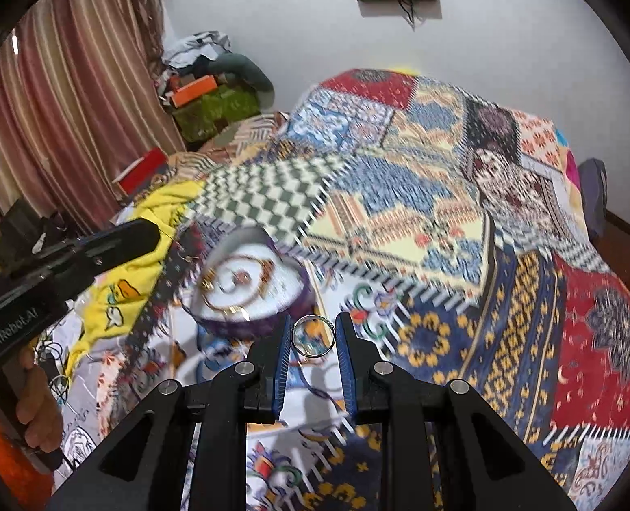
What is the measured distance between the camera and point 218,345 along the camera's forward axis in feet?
0.624

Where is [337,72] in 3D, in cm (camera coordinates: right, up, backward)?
(13.6, 105.3, -115.5)

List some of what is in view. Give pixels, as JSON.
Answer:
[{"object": "plain silver ring", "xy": [313, 336]}]

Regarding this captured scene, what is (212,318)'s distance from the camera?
0.181 meters

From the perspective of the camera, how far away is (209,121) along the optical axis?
4.183ft

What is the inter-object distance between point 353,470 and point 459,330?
12.3 cm

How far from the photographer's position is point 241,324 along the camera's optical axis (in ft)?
0.572

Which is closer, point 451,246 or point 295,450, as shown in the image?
point 295,450

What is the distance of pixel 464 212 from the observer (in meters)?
0.217

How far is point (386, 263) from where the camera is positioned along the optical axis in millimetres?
197

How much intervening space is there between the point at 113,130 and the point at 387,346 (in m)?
1.936

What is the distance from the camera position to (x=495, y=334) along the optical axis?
14.8cm

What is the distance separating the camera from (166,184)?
2.512 ft

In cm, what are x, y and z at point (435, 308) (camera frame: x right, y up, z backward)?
(9.0, -3.9, -17.0)

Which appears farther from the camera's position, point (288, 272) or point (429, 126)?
point (429, 126)

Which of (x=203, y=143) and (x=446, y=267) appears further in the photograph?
(x=203, y=143)

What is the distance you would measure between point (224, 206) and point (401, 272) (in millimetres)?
211
